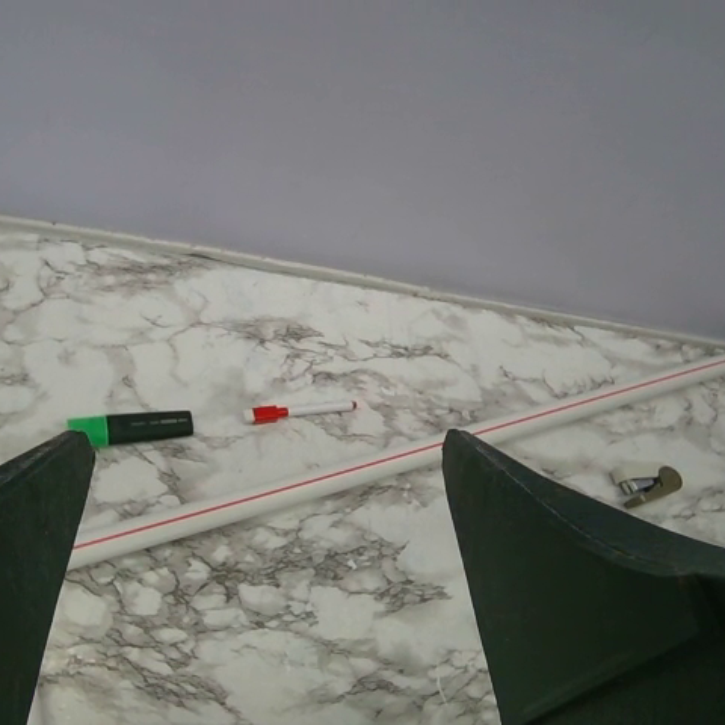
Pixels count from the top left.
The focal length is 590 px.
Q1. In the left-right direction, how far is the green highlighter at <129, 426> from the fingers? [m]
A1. left by 0.13 m

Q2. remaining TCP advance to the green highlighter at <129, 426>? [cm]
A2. roughly 20 cm

